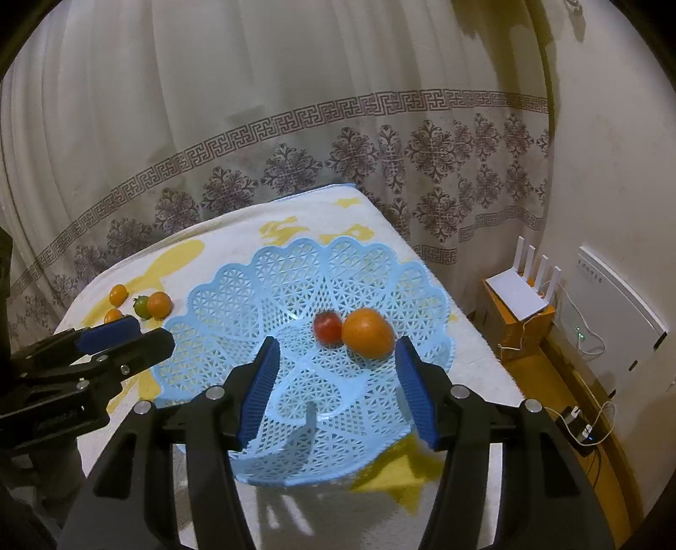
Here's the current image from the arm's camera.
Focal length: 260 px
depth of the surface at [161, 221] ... 55 cm.
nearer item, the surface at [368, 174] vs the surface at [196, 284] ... The surface at [196, 284].
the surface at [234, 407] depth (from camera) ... 7 cm.
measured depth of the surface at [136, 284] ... 40 cm.
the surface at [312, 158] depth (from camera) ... 55 cm.
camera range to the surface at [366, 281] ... 23 cm.
